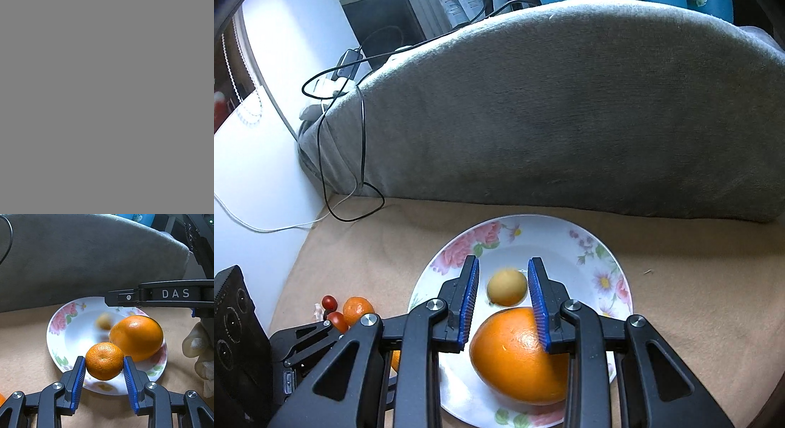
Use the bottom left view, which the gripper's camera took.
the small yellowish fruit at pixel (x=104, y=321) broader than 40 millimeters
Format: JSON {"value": false}
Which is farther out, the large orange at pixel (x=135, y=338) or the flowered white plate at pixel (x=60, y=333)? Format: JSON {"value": "flowered white plate"}
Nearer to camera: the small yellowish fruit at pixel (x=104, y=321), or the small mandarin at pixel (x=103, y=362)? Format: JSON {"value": "small mandarin"}
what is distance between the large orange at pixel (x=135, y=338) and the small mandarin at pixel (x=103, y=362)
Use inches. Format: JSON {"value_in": 2.6}
